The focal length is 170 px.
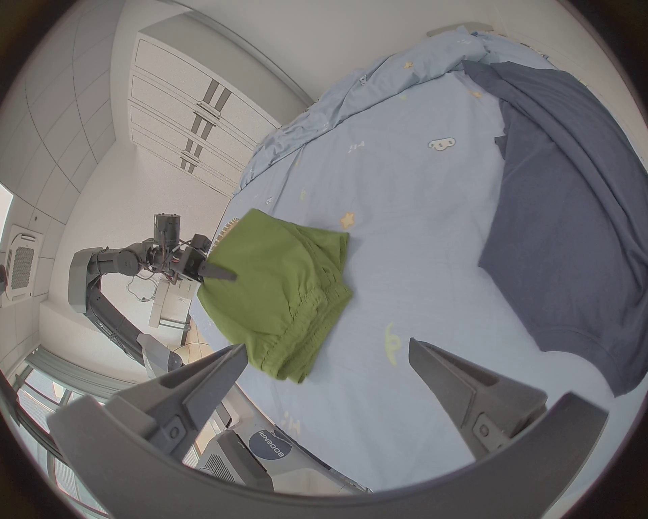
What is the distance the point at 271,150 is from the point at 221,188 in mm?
1735

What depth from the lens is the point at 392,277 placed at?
23.6cm

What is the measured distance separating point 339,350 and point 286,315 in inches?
3.84

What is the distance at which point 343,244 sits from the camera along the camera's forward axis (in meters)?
0.299

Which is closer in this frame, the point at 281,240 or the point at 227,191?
the point at 281,240

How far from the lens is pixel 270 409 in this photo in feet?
0.914

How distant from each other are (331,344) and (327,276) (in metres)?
0.107

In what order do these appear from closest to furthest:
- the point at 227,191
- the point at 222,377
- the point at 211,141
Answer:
the point at 222,377, the point at 211,141, the point at 227,191

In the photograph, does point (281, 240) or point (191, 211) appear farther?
point (191, 211)

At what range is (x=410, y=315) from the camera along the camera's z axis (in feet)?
0.659

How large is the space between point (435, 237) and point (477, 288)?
0.086 m

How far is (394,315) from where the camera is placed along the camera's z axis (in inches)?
8.46

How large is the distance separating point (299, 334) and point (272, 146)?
964 mm

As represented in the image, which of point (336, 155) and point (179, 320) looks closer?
point (336, 155)

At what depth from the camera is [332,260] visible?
0.294 meters

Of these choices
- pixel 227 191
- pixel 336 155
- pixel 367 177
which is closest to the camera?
pixel 367 177

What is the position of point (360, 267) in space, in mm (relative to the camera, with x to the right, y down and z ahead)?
(60, 11, 277)

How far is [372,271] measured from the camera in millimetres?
261

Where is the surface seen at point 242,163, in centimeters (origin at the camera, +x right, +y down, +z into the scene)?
(-85.1, -102.5, 159.7)

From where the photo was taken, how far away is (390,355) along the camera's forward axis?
0.196 meters

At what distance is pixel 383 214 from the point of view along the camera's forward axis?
285 mm

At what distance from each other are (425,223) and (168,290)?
3683mm

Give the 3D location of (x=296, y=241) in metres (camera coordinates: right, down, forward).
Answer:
(-0.045, -0.032, 0.294)
